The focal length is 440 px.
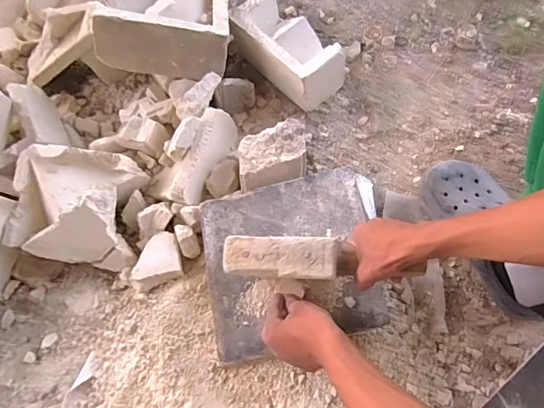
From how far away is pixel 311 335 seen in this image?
477 mm

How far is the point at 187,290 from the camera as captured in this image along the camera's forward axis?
0.687 m

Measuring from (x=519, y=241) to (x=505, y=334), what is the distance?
0.949 ft

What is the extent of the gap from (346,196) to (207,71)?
1.119 ft

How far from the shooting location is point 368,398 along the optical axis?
1.232ft

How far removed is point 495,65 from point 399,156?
0.258 m

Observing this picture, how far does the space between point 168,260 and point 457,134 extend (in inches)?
20.48

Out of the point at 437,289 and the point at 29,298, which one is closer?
the point at 437,289

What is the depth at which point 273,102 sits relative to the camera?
2.755 ft

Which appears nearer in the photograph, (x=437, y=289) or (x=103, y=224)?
(x=437, y=289)

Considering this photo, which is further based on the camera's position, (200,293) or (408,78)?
(408,78)

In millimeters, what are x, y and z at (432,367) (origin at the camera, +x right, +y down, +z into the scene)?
(232, 237, 602)

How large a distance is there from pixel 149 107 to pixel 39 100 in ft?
0.584

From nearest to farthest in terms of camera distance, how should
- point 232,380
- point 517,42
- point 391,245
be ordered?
point 391,245 < point 232,380 < point 517,42

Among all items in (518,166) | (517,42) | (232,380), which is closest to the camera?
(232,380)

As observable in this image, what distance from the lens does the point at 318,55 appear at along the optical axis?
28.97 inches

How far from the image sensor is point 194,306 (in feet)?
2.215

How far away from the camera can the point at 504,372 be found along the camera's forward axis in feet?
1.930

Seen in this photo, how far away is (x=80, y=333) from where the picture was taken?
72.8 cm

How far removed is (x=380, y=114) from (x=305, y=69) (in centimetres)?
16.2

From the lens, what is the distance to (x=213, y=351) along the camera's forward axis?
0.633 metres

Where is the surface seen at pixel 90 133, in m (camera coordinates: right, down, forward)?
(-0.326, -0.130, 0.878)

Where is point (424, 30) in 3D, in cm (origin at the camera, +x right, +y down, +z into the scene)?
(29.4, -33.4, 80.8)
